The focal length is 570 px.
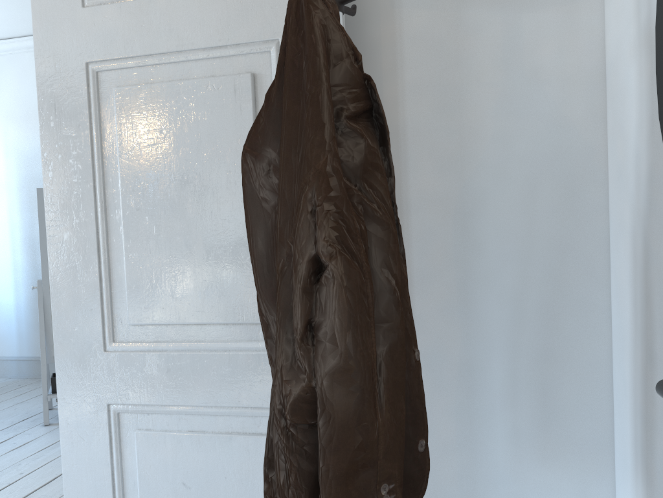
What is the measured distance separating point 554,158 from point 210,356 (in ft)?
2.55

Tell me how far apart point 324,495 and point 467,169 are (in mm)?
692

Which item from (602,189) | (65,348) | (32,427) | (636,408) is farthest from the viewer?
(32,427)

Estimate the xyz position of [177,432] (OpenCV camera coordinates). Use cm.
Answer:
(-32, 36, 120)

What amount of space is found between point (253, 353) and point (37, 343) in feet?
14.6

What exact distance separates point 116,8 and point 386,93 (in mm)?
576

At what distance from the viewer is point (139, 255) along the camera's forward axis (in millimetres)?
1189

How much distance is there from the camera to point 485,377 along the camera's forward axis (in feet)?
3.72

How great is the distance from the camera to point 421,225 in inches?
45.1

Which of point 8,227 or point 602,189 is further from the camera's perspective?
point 8,227

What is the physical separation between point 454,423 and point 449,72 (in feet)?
2.27

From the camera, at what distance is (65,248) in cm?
123

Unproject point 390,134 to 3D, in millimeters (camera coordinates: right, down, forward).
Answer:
(119, -250, 1150)

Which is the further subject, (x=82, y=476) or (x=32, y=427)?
(x=32, y=427)

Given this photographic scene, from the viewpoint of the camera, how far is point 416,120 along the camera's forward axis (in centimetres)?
114

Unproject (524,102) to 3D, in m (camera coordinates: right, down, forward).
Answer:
(0.37, -0.30, 1.09)

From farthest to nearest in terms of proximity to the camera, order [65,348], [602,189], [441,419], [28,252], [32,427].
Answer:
[28,252] > [32,427] > [65,348] > [441,419] > [602,189]

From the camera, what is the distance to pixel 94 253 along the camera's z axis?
1.21 m

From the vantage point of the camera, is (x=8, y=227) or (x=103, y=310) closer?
(x=103, y=310)

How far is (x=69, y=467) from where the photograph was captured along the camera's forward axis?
1.25 m

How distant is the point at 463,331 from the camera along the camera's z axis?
44.9 inches

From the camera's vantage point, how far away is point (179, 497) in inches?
47.2

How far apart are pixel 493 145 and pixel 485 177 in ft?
0.21
